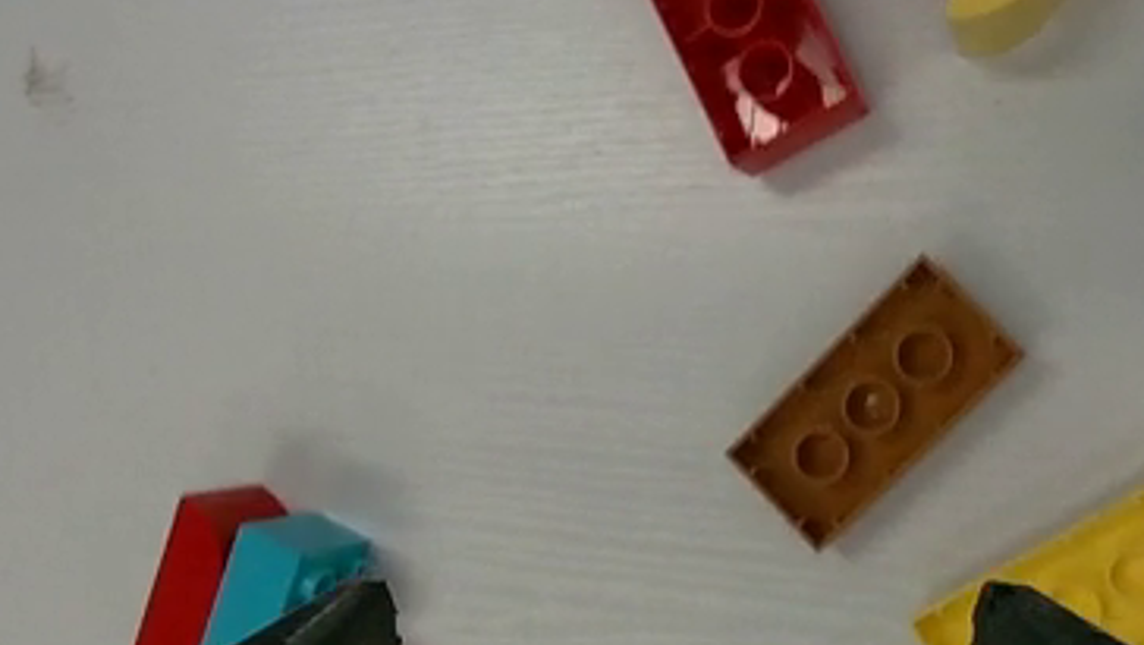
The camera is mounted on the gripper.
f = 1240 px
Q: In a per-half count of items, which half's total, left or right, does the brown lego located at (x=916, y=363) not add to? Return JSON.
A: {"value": "left"}
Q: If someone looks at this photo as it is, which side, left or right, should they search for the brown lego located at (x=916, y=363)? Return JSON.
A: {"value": "right"}
